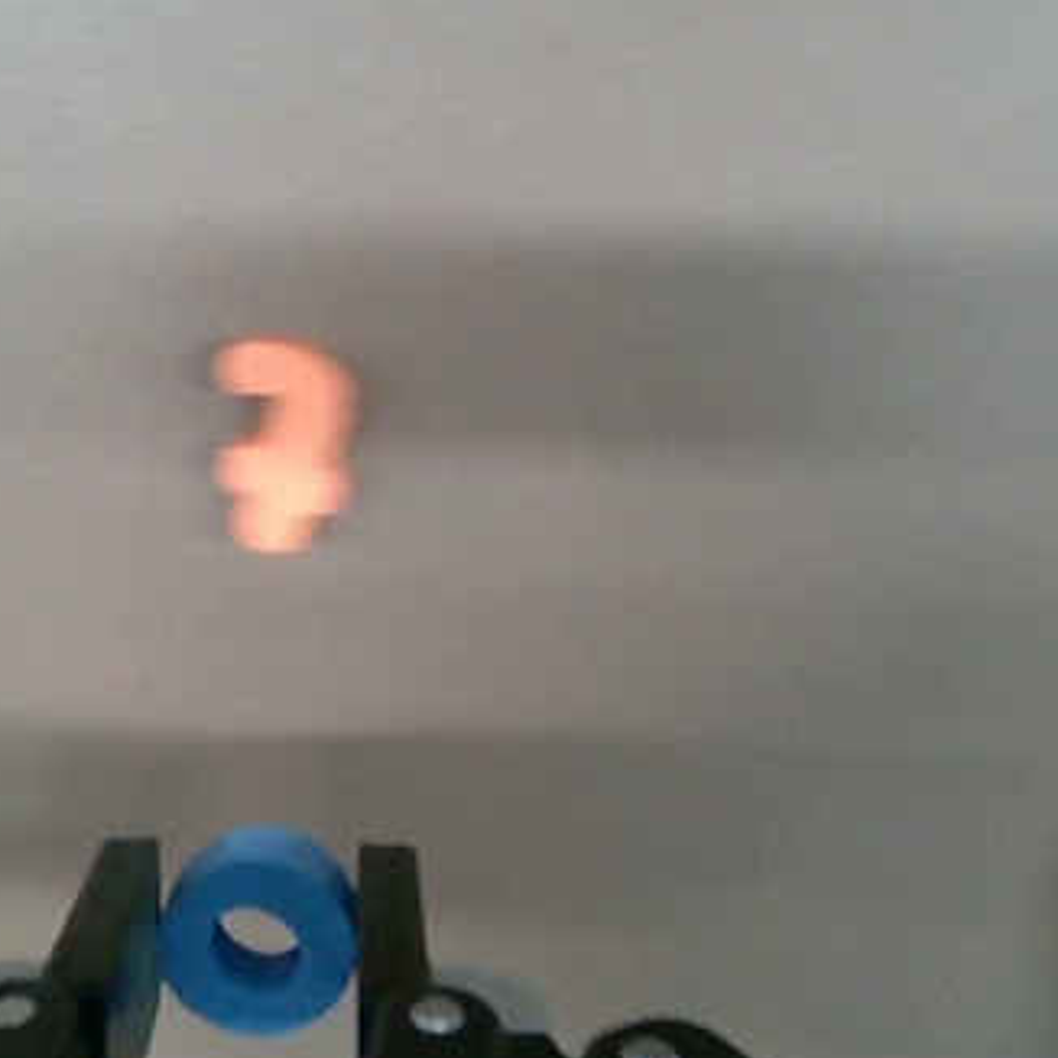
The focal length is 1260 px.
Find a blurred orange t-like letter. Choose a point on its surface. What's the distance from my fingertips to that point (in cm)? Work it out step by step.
Where the fingertips would meet: at (263, 919), depth ≈ 16.4 cm
Blurred orange t-like letter: at (280, 449), depth ≈ 18.1 cm
Ahead = object depth − fingertip depth = 18.1 − 16.4 = 1.7 cm
Right of the fingertips ≈ 0.1 cm
Down from the fingertips ≈ -6.2 cm
Straight-line distance = √(ahead² + right² + down²) = √(1.7² + 0.1² + (-6.2)²) = 6.4 cm
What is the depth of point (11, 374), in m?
0.19
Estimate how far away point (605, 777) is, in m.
0.20
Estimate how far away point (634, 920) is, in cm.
21.1
